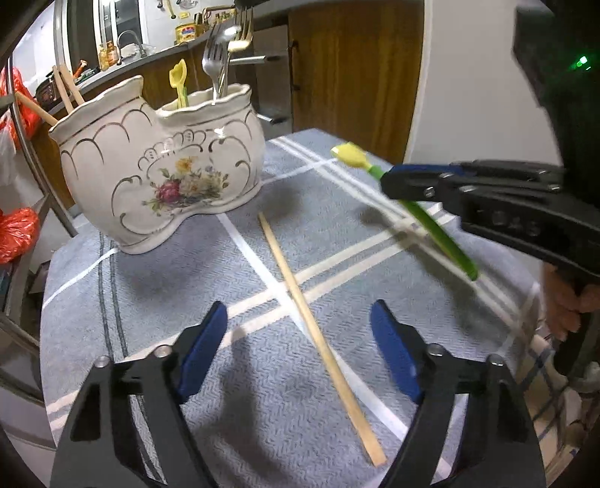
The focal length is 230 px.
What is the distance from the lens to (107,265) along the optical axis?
158 millimetres

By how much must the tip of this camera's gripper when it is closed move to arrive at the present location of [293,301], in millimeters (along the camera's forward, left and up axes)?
(8, 2, 1)

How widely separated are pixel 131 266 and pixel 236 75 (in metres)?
0.911

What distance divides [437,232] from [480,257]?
7.1cm

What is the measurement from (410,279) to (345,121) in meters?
0.445

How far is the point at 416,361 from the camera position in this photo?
65 millimetres

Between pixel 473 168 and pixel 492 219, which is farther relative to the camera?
pixel 473 168

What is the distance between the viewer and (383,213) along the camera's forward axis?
0.187 meters

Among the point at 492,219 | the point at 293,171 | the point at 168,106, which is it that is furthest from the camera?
the point at 293,171

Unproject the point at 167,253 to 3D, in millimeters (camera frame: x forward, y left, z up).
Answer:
(167, 105, -6)

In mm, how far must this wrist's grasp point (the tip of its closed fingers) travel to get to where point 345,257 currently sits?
52

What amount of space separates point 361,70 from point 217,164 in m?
0.393

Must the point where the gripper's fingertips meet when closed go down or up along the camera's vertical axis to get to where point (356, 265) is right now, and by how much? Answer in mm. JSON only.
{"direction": "up", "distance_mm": 21}

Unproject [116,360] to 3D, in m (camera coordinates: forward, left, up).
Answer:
(0.106, 0.122, -0.077)

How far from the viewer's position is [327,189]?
0.212 metres

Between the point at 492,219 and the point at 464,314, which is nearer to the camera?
the point at 492,219

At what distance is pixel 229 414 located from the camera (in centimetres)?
9.3

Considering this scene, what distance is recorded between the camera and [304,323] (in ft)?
0.422

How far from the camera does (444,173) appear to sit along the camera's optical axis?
100mm

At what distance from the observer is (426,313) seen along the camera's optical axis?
0.127 metres

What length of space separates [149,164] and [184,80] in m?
0.096

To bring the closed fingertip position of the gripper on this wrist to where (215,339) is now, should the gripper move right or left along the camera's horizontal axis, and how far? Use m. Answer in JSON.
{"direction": "left", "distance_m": 0.036}

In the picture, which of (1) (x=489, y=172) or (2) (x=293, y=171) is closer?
(1) (x=489, y=172)

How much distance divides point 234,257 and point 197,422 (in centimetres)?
11.4

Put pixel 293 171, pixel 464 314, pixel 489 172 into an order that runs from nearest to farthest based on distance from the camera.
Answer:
pixel 489 172, pixel 464 314, pixel 293 171

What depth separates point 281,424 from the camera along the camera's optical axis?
9.0cm

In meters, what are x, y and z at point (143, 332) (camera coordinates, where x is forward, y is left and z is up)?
(0.122, 0.103, -0.058)
